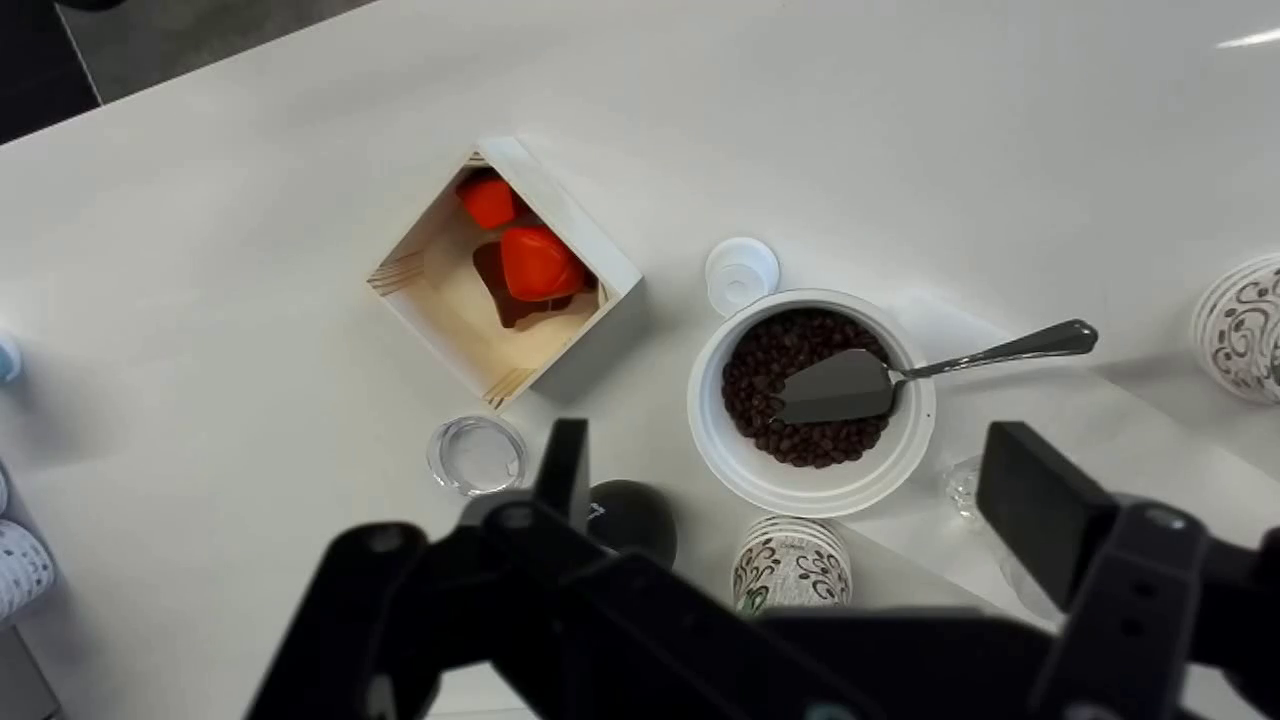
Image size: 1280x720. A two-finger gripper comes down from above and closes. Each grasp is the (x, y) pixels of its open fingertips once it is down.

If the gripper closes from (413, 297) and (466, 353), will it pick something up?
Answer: No

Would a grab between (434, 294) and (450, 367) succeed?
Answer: No

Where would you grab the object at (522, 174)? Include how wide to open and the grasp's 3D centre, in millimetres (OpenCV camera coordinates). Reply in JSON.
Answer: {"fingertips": [[419, 180], [472, 233]], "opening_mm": 51, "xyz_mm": [-139, -109, 512]}

